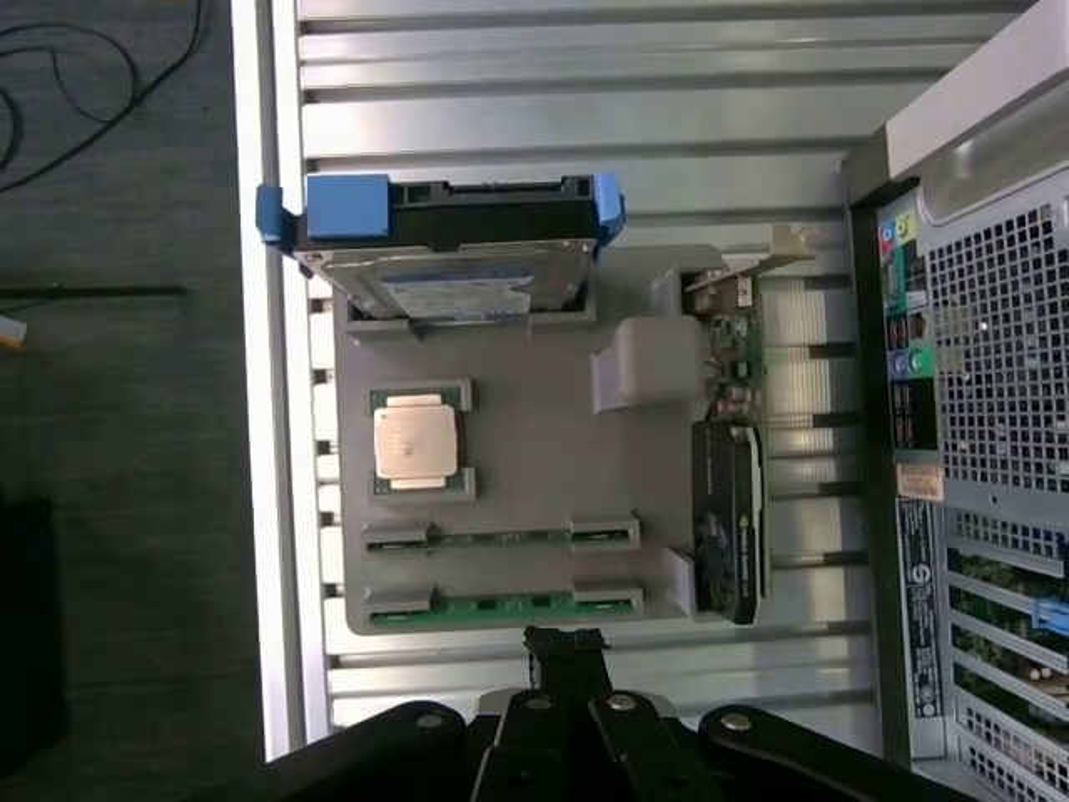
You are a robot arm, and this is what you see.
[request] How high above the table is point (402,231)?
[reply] It's 6 inches up.
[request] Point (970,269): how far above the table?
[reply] Its height is 3 inches.
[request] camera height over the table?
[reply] It's 15 inches up.
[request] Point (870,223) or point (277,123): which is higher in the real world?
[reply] Point (870,223) is higher.
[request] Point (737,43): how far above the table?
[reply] It's 0 inches up.
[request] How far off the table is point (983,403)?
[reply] It's 4 inches up.
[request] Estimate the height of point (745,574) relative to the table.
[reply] It's 3 inches up.
